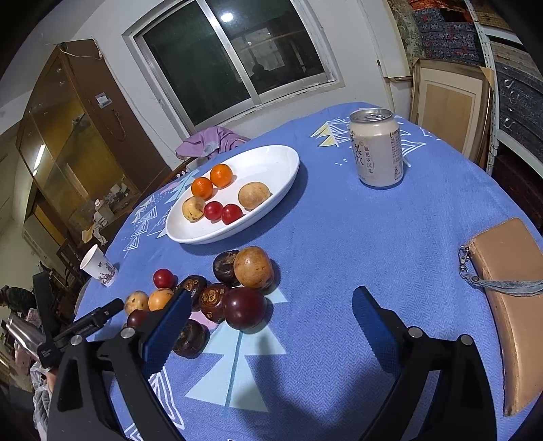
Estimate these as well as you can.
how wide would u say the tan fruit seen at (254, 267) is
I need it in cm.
3.5 cm

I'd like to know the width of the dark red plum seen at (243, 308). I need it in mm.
39 mm

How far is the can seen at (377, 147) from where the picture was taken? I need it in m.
0.198 m

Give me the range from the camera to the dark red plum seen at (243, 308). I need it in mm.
164 mm

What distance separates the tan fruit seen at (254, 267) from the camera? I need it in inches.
7.3 in

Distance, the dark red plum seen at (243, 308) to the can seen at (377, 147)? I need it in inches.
8.4 in

